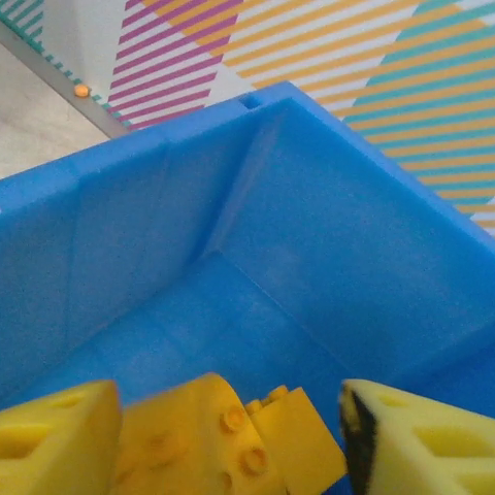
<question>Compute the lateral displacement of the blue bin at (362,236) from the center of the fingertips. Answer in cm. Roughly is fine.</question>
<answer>right by 6</answer>
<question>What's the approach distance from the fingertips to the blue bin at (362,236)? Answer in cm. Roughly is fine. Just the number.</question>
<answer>10</answer>
